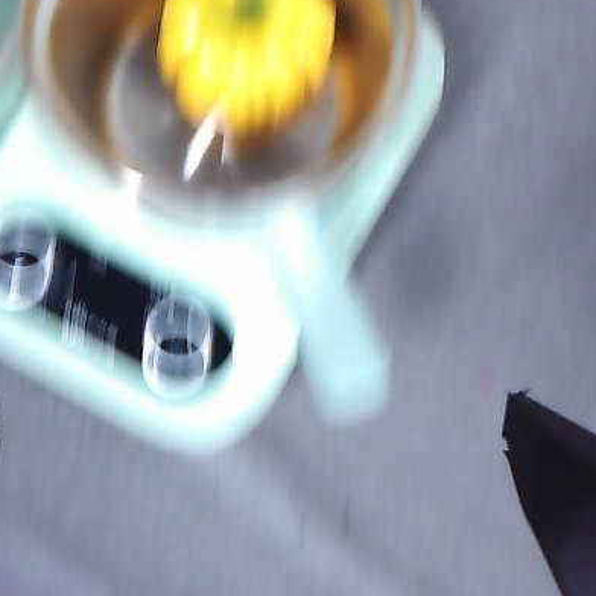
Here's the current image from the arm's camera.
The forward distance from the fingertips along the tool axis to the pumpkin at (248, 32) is 21 cm.
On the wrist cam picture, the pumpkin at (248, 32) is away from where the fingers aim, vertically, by 5 cm up.
